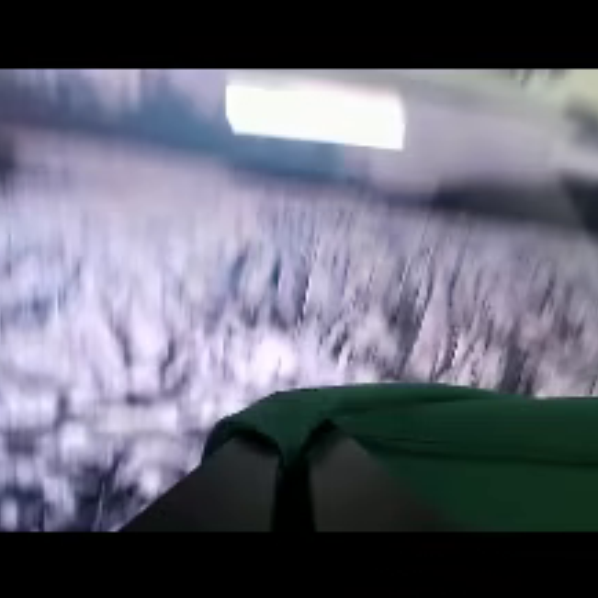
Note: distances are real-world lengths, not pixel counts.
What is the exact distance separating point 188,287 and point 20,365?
7.34 inches

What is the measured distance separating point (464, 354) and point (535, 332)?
0.14 metres

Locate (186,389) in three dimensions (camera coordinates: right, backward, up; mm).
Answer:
(-104, -604, -84)

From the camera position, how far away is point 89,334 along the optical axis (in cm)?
59.4

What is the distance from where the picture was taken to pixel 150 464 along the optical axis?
54.9 cm

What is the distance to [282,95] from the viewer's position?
0.87 metres

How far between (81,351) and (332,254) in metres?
0.33

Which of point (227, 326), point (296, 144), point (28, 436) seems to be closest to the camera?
point (28, 436)

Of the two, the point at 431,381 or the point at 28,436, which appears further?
the point at 431,381

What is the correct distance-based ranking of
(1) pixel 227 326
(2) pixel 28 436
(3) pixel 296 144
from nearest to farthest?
(2) pixel 28 436 < (1) pixel 227 326 < (3) pixel 296 144

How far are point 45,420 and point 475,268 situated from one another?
58.9cm

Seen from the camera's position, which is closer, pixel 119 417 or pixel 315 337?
pixel 119 417

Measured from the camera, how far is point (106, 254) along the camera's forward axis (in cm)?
65.2

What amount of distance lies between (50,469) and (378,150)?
0.61m

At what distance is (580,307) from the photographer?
0.95m

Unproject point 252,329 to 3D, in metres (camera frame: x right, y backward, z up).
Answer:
(-0.048, -0.679, -0.031)

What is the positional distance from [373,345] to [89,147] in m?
0.38

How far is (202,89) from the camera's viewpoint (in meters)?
0.82

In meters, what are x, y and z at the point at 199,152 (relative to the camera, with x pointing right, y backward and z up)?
(-0.117, -0.783, 0.173)

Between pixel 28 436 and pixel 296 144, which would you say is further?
pixel 296 144

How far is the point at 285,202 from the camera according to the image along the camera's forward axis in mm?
809

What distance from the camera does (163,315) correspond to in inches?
25.24

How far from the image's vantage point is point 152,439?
562mm
